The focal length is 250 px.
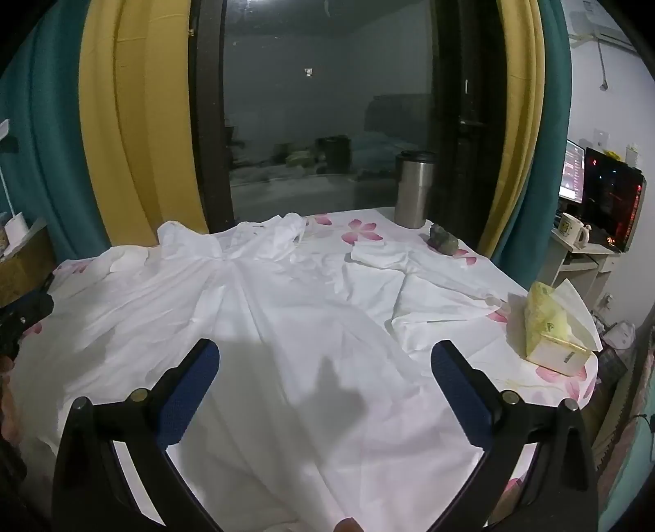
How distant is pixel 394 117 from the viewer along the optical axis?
0.805m

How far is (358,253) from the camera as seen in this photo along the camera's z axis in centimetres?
42.6

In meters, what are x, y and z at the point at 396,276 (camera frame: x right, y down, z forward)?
(0.109, 0.008, 0.377)

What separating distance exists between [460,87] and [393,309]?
83.1cm

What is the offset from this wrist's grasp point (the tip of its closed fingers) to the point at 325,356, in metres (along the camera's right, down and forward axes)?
(-0.002, 0.055, 0.135)

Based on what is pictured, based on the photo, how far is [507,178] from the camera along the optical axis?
2.022 feet

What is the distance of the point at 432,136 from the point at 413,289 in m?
0.870

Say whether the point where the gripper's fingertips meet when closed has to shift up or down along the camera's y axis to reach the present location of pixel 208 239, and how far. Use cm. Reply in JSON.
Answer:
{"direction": "up", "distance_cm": 9.2}

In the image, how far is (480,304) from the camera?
31.0cm

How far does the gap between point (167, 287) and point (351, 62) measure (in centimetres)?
83.6

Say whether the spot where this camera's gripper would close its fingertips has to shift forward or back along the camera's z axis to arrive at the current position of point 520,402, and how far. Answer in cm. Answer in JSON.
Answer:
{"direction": "back", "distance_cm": 7.4}

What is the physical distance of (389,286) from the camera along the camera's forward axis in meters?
0.360

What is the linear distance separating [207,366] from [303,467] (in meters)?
0.143

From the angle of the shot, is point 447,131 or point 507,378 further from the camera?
point 447,131

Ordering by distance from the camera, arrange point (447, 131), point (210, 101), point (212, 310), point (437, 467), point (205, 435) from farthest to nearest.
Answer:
point (447, 131), point (210, 101), point (212, 310), point (205, 435), point (437, 467)

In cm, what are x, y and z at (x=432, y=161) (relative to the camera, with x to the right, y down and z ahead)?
(21.5, -22.3, 44.1)

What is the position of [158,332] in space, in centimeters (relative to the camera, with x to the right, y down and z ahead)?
(-22.8, 8.2, 28.3)

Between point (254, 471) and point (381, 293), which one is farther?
point (381, 293)

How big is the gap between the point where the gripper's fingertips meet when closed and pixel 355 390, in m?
0.128

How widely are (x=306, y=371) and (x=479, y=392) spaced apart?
0.682 ft

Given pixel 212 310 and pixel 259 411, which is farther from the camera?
pixel 212 310

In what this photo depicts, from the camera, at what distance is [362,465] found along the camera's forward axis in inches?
6.36

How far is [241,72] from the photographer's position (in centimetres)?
50.4

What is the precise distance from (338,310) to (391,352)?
92 millimetres

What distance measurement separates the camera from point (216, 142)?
1.546 ft

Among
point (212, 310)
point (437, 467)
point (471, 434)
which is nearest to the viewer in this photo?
point (471, 434)

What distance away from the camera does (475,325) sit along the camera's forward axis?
277 mm
